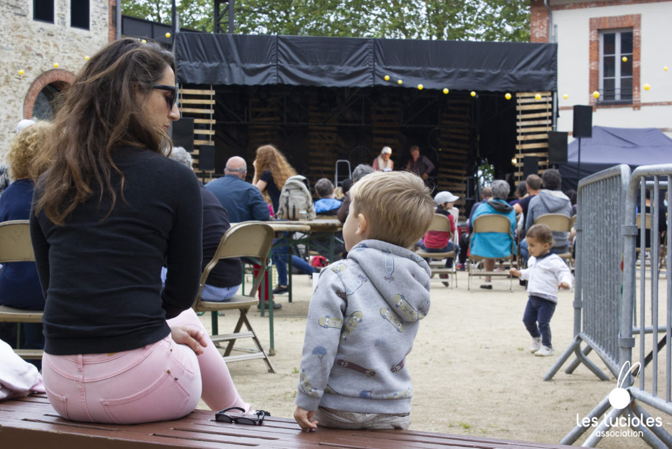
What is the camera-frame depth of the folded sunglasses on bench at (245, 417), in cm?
228.5
